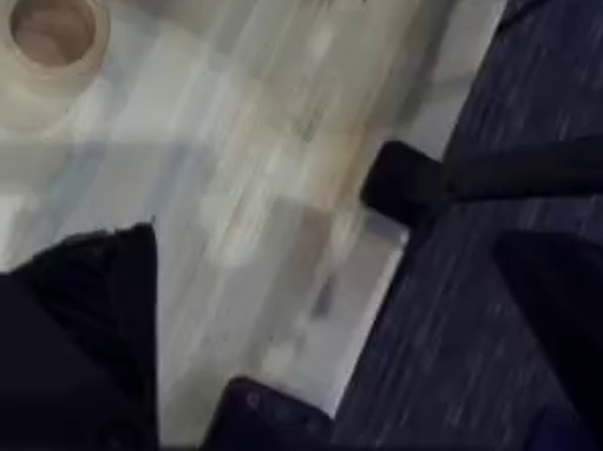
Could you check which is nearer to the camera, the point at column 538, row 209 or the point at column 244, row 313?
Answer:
point at column 244, row 313
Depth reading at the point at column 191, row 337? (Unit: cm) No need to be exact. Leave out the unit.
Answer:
45
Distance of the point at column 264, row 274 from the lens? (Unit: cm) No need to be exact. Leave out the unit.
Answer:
46
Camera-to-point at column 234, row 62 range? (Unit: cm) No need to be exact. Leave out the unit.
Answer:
46
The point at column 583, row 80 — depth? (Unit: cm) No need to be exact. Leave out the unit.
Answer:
142
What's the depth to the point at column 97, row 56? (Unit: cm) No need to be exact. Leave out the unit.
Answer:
37
